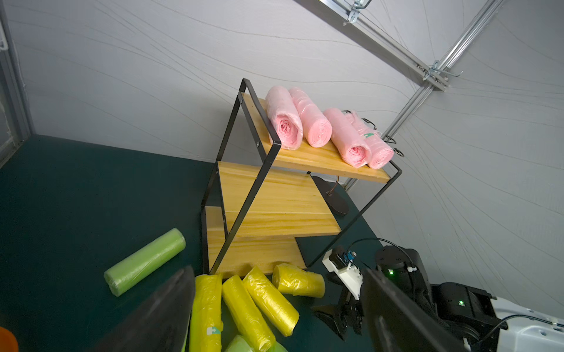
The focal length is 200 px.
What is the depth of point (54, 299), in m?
0.324
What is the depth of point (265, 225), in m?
0.396
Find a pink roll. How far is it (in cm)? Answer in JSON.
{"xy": [318, 130], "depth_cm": 32.4}
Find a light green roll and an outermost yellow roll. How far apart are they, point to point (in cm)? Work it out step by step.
Light green roll: pixel (143, 262), depth ~ 38.0 cm
Outermost yellow roll: pixel (275, 306), depth ~ 41.3 cm
Offset in the image plane ~ 27.1 cm
Depth offset = 41.3 - 38.0 = 3.3 cm
Straight-line distance = sqrt(offset in the image plane**2 + depth offset**2) = sqrt(27.1**2 + 3.3**2) = 27.3 cm
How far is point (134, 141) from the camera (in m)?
0.623
